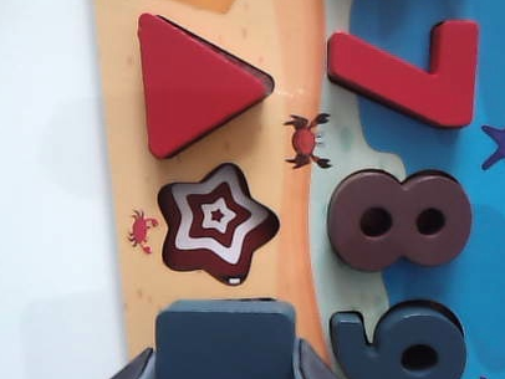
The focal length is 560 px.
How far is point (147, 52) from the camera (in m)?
0.146
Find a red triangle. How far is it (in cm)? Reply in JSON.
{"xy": [199, 86], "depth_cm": 14.9}
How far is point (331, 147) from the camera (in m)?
0.160
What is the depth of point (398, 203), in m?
0.156
